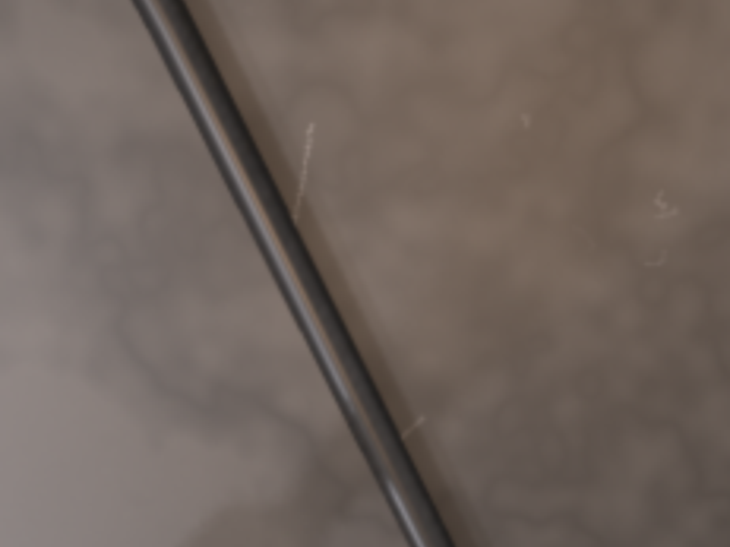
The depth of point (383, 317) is 14 cm.
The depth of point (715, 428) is 14 cm.
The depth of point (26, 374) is 15 cm.
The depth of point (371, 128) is 14 cm.
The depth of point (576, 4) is 13 cm.
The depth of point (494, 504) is 15 cm.
